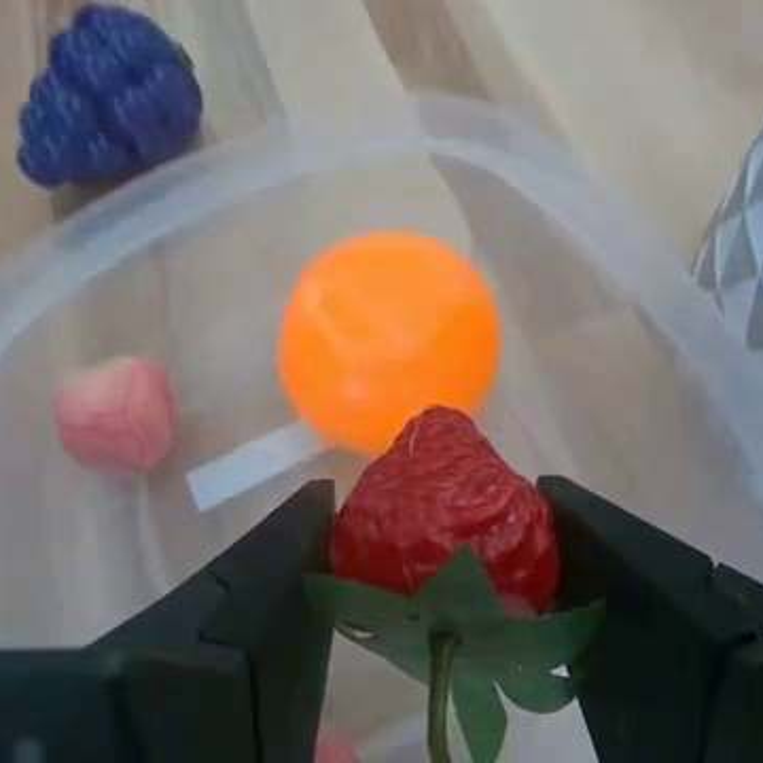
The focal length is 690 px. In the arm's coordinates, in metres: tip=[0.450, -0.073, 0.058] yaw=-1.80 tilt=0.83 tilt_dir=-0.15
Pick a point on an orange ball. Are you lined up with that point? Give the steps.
Orange ball: pixel (391, 335)
Spot straight below the gripper: (437, 502)
Offset right in the picture ≈ -0.008 m
Offset up in the picture ≈ 0.043 m
Picture right, in the arm's axes = (cos(yaw), sin(yaw)) = (cos(-1.80), sin(-1.80)) = (-0.227, -0.974)
Picture up, in the arm's axes = (-sin(yaw), cos(yaw)) = (0.974, -0.227)
Move = offset right × picture right + offset up × picture up = -0.008 × (-0.227, -0.974) + 0.043 × (0.974, -0.227) = (0.044, -0.002) m
New position = tip + move = (0.450, -0.073) + (0.044, -0.002) = (0.494, -0.075) m
Distance to move = √(0.044² + (-0.002)²) = 0.044 m
Lined up (within 0.02 m)? 0.044 ≥ 0.02, so no
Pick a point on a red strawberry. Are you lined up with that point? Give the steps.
Red strawberry: pixel (437, 499)
Spot straight below the gripper: (437, 502)
Offset right in the picture ≈ -0.001 m
Offset up in the picture ≈ -0.006 m
Picture right, in the arm's axes = (cos(yaw), sin(yaw)) = (cos(-1.80), sin(-1.80)) = (-0.227, -0.974)
Picture up, in the arm's axes = (-sin(yaw), cos(yaw)) = (0.974, -0.227)
Move = offset right × picture right + offset up × picture up = -0.001 × (-0.227, -0.974) + (-0.006) × (0.974, -0.227) = (-0.006, 0.002) m
New position = tip + move = (0.450, -0.073) + (-0.006, 0.002) = (0.444, -0.071) m
Distance to move = √((-0.006)² + 0.002²) = 0.006 m
Lined up (within 0.02 m)? 0.006 < 0.02, so yes
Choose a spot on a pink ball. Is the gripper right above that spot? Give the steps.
Pink ball: pixel (111, 405)
Spot straight below the gripper: (437, 502)
Offset right in the picture ≈ -0.079 m
Offset up in the picture ≈ 0.040 m
Picture right, in the arm's axes = (cos(yaw), sin(yaw)) = (cos(-1.80), sin(-1.80)) = (-0.227, -0.974)
Picture up, in the arm's axes = (-sin(yaw), cos(yaw)) = (0.974, -0.227)
Move = offset right × picture right + offset up × picture up = -0.079 × (-0.227, -0.974) + 0.040 × (0.974, -0.227) = (0.057, 0.068) m
New position = tip + move = (0.450, -0.073) + (0.057, 0.068) = (0.507, -0.005) m
Distance to move = √(0.057² + 0.068²) = 0.089 m
Lined up (within 0.02 m)? 0.089 ≥ 0.02, so no
